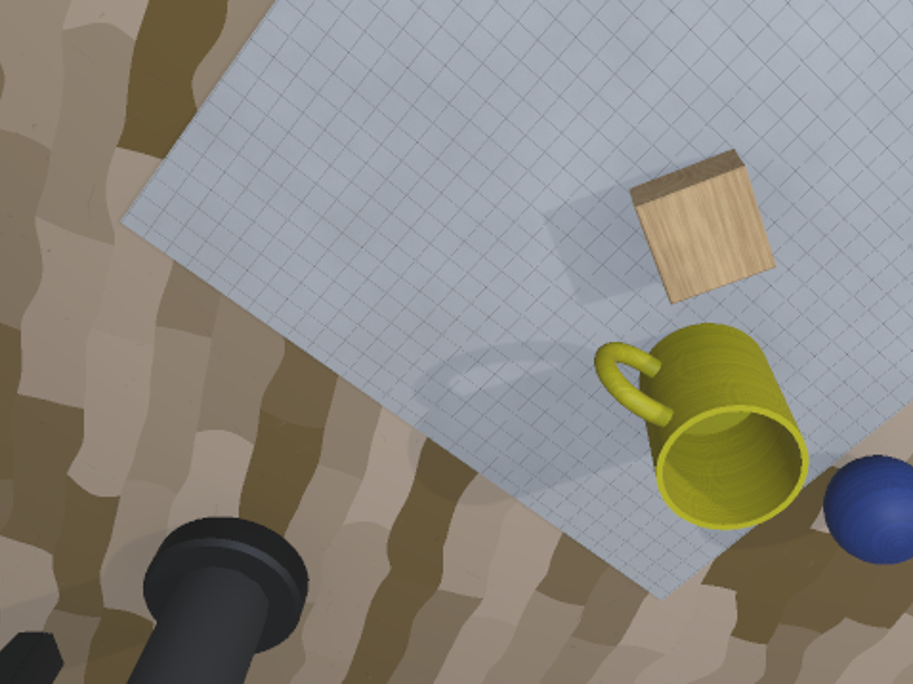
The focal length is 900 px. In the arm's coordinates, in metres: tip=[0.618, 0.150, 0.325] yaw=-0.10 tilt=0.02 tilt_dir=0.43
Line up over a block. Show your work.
Block: pixel (703, 226)
Where the gripper would land: (523, 86)
Error right in the image ≈ 0.079 m
Error up in the image ≈ -0.058 m
Image right, in the arm's axes = (cos(yaw), sin(yaw)) = (cos(-0.10), sin(-0.10)) = (0.995, -0.100)
Image up, in the arm's axes = (-sin(yaw), cos(yaw)) = (0.100, 0.995)
Move = error right · image right + error up · image up = 0.079 · (0.995, -0.100) + (-0.058) · (0.100, 0.995) = (0.073, -0.066) m
Goal = tip + move = (0.618, 0.150) + (0.073, -0.066) = (0.691, 0.084) m
Length of the move = √(0.073² + (-0.066)²) = 0.098 m
Lined up to begin with (within 0.02 m)? 0.098 ≥ 0.02, so no
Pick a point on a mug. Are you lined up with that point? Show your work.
Mug: pixel (721, 449)
Where the gripper would land: (523, 86)
Error right in the image ≈ 0.096 m
Error up in the image ≈ -0.184 m
Image right, in the arm's axes = (cos(yaw), sin(yaw)) = (cos(-0.10), sin(-0.10)) = (0.995, -0.100)
Image up, in the arm's axes = (-sin(yaw), cos(yaw)) = (0.100, 0.995)
Move = error right · image right + error up · image up = 0.096 · (0.995, -0.100) + (-0.184) · (0.100, 0.995) = (0.077, -0.193) m
Goal = tip + move = (0.618, 0.150) + (0.077, -0.193) = (0.695, -0.043) m
Length of the move = √(0.077² + (-0.193)²) = 0.208 m
Lined up (within 0.02 m)? 0.208 ≥ 0.02, so no
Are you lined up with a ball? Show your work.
Ball: pixel (881, 509)
Where the gripper would land: (523, 86)
Error right in the image ≈ 0.171 m
Error up in the image ≈ -0.202 m
Image right, in the arm's axes = (cos(yaw), sin(yaw)) = (cos(-0.10), sin(-0.10)) = (0.995, -0.100)
Image up, in the arm's axes = (-sin(yaw), cos(yaw)) = (0.100, 0.995)
Move = error right · image right + error up · image up = 0.171 · (0.995, -0.100) + (-0.202) · (0.100, 0.995) = (0.150, -0.218) m
Goal = tip + move = (0.618, 0.150) + (0.150, -0.218) = (0.768, -0.068) m
Length of the move = √(0.150² + (-0.218)²) = 0.265 m
Lined up (within 0.02 m)? 0.265 ≥ 0.02, so no
